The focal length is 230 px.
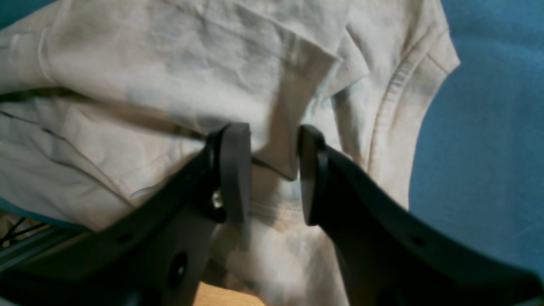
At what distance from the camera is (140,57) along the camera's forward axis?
0.135 meters

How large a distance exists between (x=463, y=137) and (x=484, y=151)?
15mm

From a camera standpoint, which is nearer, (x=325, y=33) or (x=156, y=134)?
(x=325, y=33)

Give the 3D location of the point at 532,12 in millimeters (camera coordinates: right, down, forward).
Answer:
(148, -80, 129)

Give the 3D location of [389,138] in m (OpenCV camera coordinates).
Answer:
(0.071, -0.009, 0.141)

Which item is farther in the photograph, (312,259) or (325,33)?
(312,259)

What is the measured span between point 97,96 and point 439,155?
0.212 meters

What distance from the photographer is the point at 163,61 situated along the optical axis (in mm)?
134

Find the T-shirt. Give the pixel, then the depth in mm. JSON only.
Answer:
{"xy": [170, 63], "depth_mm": 134}

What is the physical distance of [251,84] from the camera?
0.123m

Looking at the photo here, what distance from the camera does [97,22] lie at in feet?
0.443

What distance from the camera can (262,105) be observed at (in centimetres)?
12.4

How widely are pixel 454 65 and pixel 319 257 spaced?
137 millimetres

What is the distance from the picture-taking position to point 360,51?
12.9 cm

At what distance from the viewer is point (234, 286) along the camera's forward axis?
163 millimetres

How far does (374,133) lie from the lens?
14.2cm

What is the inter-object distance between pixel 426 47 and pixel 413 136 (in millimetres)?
50
